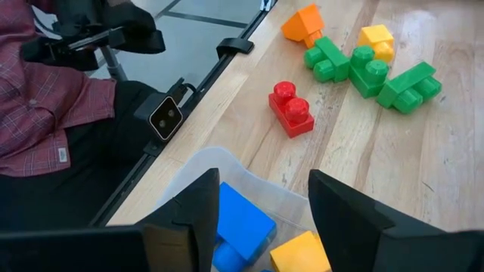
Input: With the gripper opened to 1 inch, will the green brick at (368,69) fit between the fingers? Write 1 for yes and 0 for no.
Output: 0
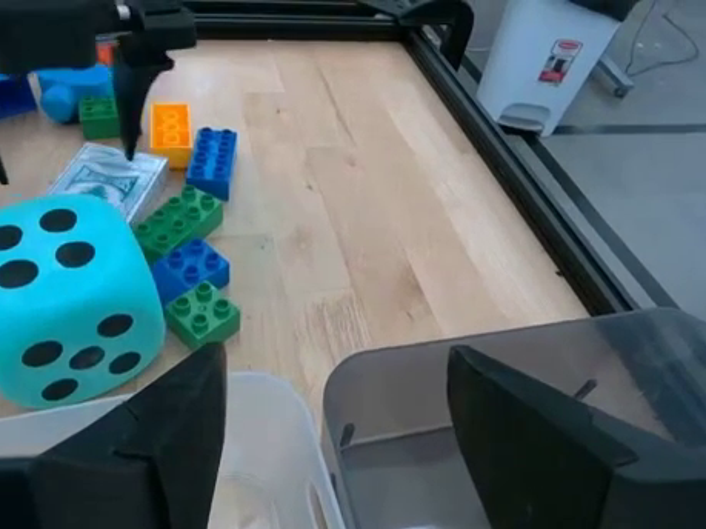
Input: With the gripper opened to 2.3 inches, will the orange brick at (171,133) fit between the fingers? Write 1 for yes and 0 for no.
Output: 1
